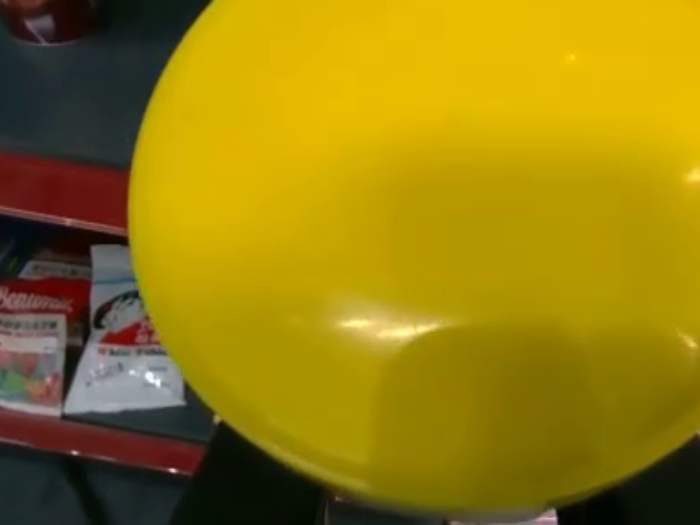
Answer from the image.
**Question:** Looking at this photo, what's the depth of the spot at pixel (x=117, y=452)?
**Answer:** 72.8 cm.

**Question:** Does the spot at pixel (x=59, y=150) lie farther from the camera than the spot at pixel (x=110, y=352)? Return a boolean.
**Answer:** False

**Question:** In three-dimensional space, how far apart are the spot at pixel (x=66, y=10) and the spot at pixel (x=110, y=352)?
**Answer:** 41.3 cm.

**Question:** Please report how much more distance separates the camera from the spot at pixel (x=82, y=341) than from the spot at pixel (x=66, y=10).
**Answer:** 30.1 cm.

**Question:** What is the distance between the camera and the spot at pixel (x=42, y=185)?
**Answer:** 38.8 cm.

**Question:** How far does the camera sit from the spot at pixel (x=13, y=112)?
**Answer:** 41.0 cm.

